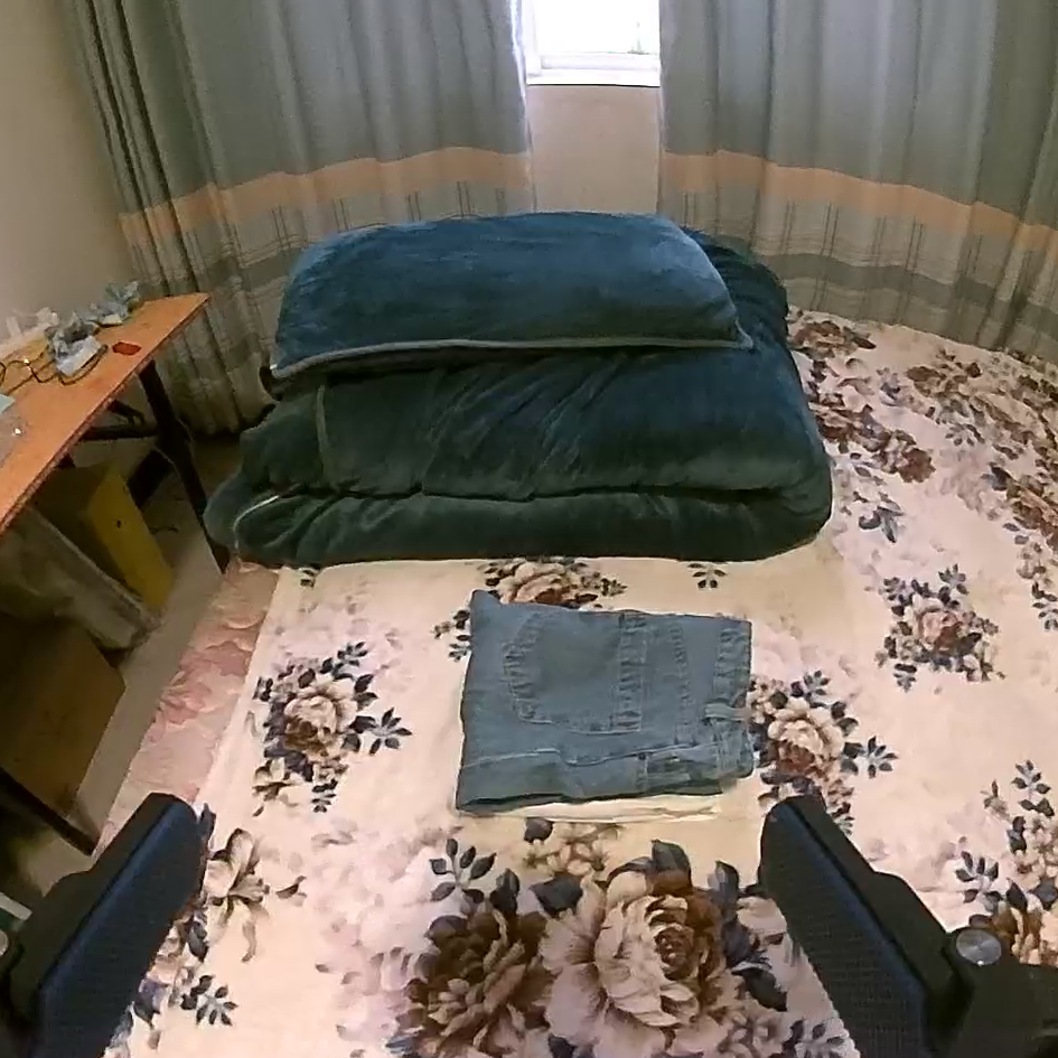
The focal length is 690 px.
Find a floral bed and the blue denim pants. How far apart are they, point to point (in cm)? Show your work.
Floral bed: at (1033, 621), depth ≈ 80.4 cm
Blue denim pants: at (605, 705), depth ≈ 76.5 cm
Offset in the image plane ≈ 71.6 cm
Depth offset = 80.4 - 76.5 = 3.9 cm
Straight-line distance = sqrt(offset in the image plane^2 + depth offset^2) = sqrt(71.6^2 + 3.9^2) = 71.7 cm
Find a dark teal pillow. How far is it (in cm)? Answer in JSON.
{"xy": [507, 291], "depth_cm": 101.7}
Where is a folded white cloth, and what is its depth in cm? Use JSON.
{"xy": [630, 808], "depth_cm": 69.2}
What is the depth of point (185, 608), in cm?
181.4
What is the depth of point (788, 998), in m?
0.532
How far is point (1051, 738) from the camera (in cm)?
67.4
